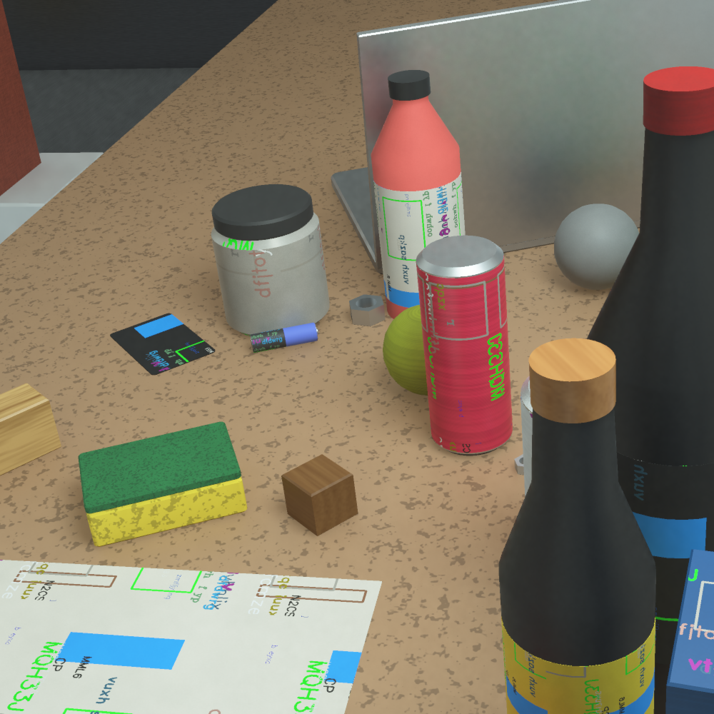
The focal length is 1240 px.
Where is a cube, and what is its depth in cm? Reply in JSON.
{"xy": [320, 494], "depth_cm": 72.5}
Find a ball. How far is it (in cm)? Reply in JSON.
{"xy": [594, 245], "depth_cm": 93.0}
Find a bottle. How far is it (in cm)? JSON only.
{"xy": [576, 553], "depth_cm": 44.9}
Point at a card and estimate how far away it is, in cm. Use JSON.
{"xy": [162, 343], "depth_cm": 96.8}
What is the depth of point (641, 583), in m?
0.460
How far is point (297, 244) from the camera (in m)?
0.923
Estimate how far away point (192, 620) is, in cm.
68.3
